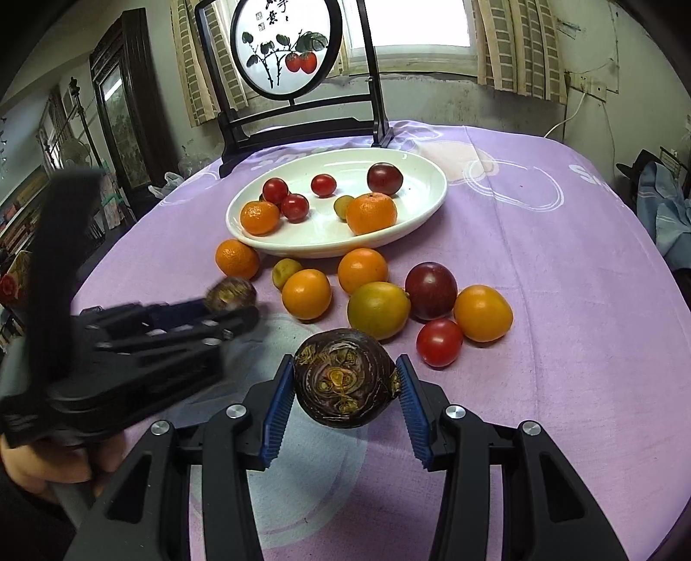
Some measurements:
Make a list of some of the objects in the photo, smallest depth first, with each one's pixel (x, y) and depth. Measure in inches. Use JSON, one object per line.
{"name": "red cherry tomato", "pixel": [439, 343], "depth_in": 5.8}
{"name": "small green fruit", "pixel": [285, 268], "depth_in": 8.2}
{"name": "small green fruit", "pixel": [340, 205], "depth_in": 10.0}
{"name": "white oval plate", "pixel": [322, 234], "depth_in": 10.3}
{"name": "red cherry tomato", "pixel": [295, 207], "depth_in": 10.5}
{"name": "red cherry tomato", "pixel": [274, 190], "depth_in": 10.6}
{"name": "red cherry tomato", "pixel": [322, 185], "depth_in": 11.9}
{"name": "white plastic bag", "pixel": [173, 180], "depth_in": 38.3}

